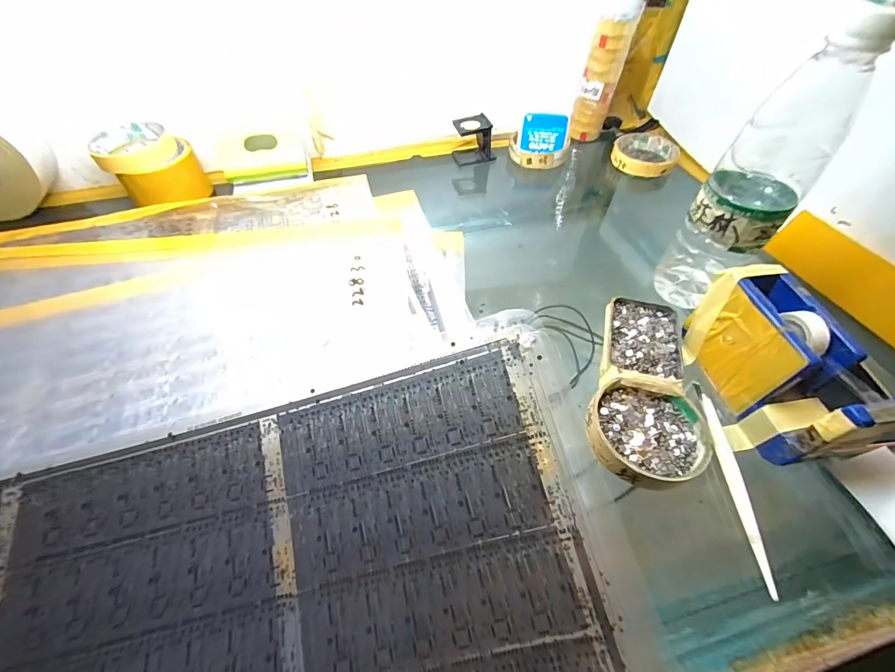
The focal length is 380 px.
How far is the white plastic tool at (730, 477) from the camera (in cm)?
27.4
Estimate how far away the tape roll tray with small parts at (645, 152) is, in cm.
53.8
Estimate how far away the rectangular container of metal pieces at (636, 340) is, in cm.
33.5
